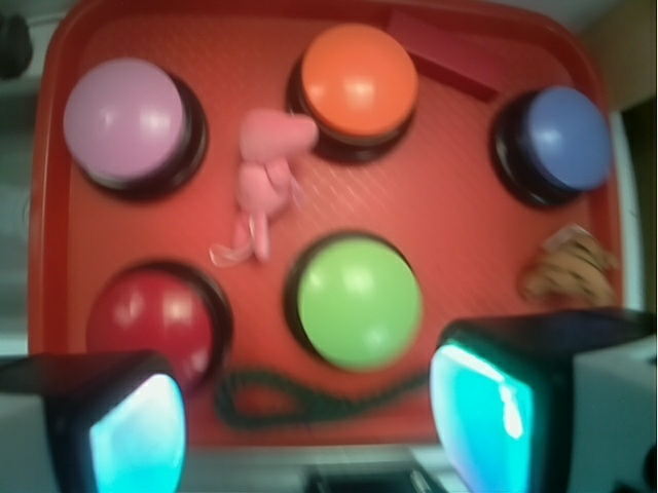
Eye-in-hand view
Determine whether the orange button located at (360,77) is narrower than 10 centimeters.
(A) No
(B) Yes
B
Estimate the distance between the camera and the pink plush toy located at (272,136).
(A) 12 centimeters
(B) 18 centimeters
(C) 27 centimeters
B
